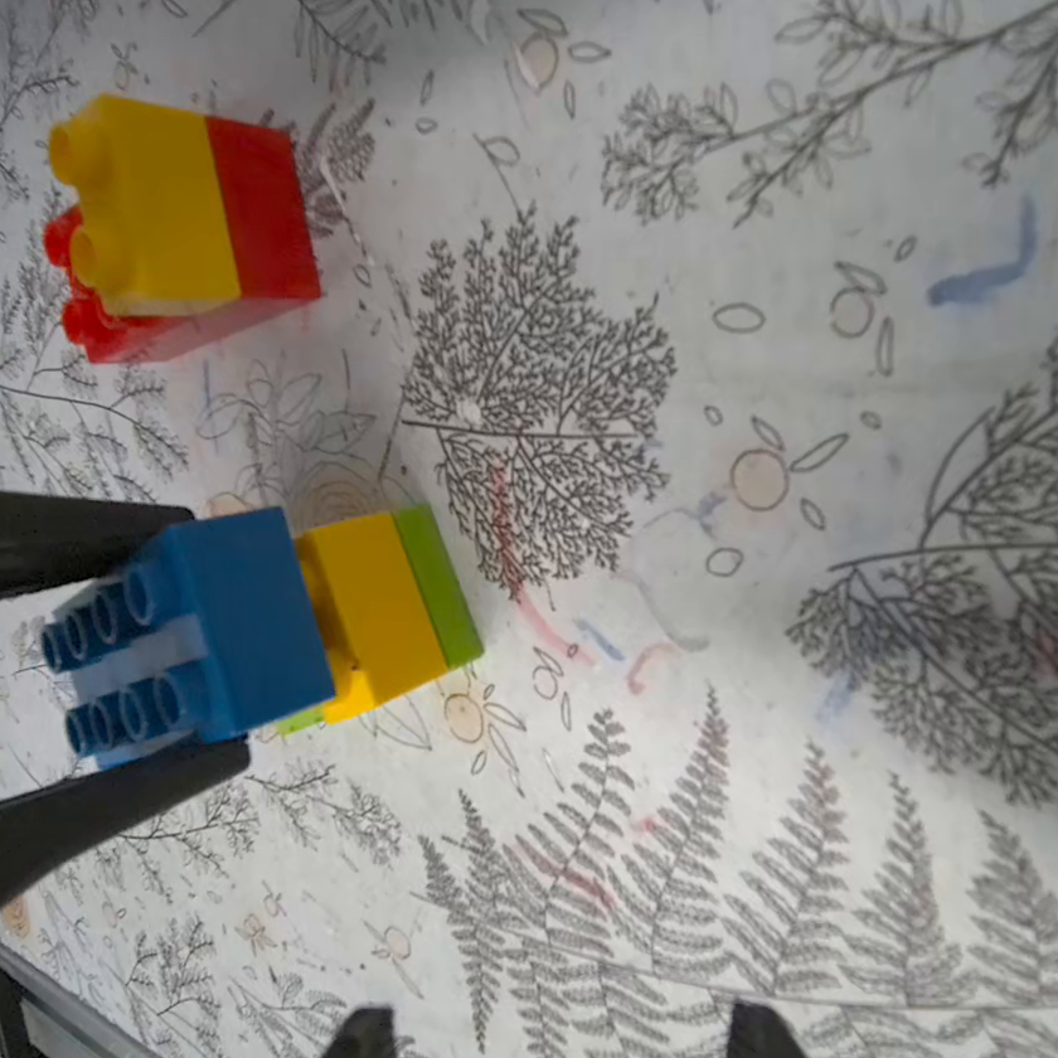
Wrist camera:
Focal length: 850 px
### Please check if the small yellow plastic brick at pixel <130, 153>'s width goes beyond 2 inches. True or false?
false

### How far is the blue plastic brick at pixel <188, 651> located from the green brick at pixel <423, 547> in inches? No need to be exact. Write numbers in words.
two inches

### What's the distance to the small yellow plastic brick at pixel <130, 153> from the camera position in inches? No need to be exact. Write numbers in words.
six inches

